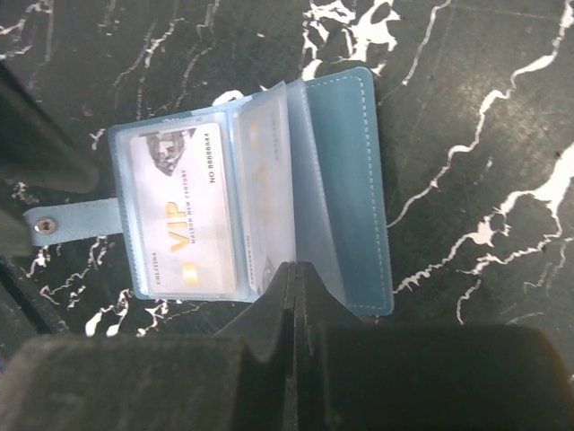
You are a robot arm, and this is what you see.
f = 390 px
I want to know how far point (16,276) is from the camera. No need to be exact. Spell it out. Three hundred six millimetres.
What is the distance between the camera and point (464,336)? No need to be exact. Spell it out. Thirty-three millimetres.
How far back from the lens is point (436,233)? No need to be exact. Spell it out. One hundred sixty-six millimetres.
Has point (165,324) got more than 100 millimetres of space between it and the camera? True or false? True.
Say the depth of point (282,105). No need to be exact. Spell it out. One hundred sixty-seven millimetres.
